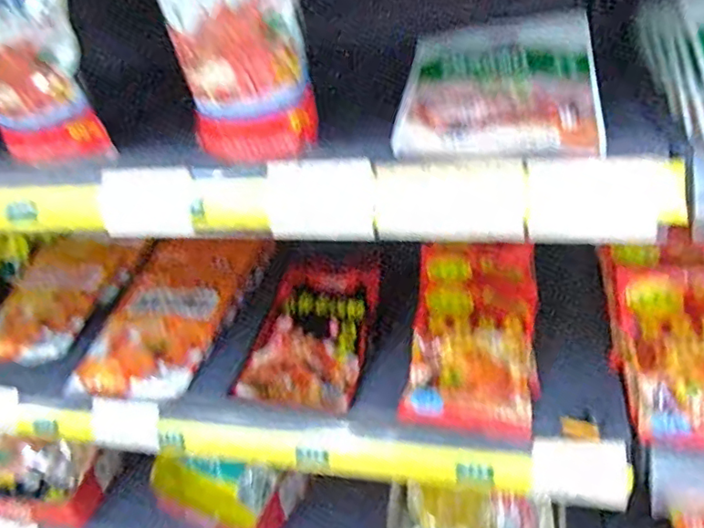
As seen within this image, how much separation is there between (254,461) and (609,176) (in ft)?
1.774

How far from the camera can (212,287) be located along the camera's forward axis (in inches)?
25.30

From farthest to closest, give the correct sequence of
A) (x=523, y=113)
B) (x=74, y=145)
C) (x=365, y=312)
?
(x=365, y=312) > (x=74, y=145) > (x=523, y=113)

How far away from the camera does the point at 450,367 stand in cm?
49.8

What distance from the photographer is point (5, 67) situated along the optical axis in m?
0.406

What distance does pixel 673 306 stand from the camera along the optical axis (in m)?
0.465

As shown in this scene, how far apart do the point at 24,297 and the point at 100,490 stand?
10.50 inches

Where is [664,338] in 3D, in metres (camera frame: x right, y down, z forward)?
(0.251, 0.059, 0.456)

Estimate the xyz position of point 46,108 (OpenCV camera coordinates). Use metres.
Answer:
(-0.221, -0.113, 0.414)

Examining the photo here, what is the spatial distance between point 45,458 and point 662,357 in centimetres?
72.1

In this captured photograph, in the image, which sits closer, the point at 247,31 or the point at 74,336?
the point at 247,31

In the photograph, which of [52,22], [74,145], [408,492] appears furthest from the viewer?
[408,492]

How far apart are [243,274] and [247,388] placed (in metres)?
0.152

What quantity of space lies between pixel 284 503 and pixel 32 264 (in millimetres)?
430

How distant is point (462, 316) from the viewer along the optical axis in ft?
1.753

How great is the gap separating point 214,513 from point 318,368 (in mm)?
284

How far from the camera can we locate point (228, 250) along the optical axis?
67.3 cm

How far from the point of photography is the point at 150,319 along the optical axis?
0.618m

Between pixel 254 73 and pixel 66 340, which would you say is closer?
pixel 254 73

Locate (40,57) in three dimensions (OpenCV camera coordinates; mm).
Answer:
(-217, -145, 397)

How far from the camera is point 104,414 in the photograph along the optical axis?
0.565 metres

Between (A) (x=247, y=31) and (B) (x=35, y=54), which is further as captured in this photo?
(B) (x=35, y=54)

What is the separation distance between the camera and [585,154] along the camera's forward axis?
0.324 meters
